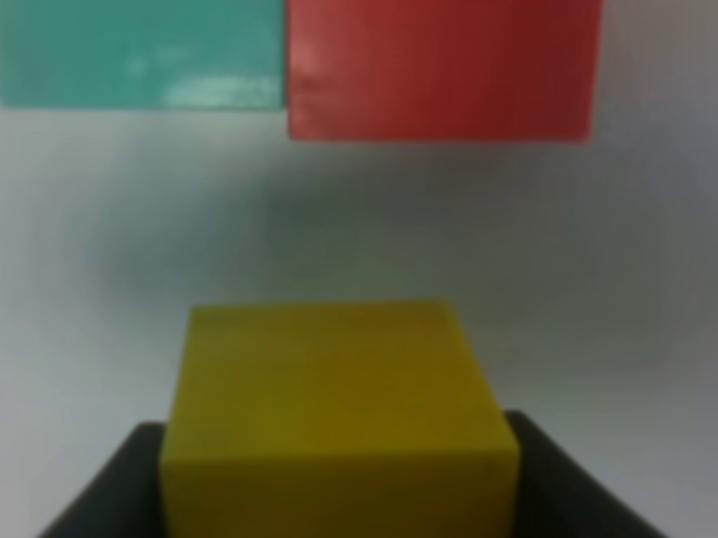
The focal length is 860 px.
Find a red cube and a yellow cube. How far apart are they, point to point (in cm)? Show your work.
Red cube: pixel (448, 17), depth ≈ 11.1 cm
Yellow cube: pixel (334, 392), depth ≈ 11.3 cm
Difference in the image plane ≈ 5.1 cm
Depth difference = 11.3 - 11.1 = 0.2 cm
Distance = sqrt(difference in the image plane^2 + depth difference^2) = sqrt(5.1^2 + 0.2^2) = 5.1 cm
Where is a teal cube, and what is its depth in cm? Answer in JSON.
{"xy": [129, 3], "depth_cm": 11.3}
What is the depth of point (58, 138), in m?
0.16
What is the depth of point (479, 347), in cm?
16.2
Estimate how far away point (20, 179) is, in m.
0.16
